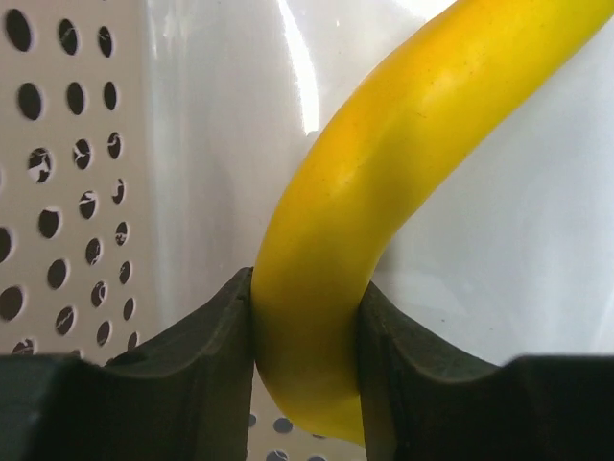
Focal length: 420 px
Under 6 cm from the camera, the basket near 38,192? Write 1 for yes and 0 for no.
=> 0
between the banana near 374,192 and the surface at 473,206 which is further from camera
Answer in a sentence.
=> In this photo, of the banana near 374,192 and the surface at 473,206, the more distant one is the surface at 473,206.
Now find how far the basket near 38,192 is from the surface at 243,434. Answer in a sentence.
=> The distance of the surface at 243,434 from the basket near 38,192 is about 7.6 cm.
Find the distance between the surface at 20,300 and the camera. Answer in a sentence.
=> The estimated depth of the surface at 20,300 from the camera is 9.4 cm.
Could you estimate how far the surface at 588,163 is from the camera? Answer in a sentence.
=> The distance between the lens and the surface at 588,163 is 13.4 cm.
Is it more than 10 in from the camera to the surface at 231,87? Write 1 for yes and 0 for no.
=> 0
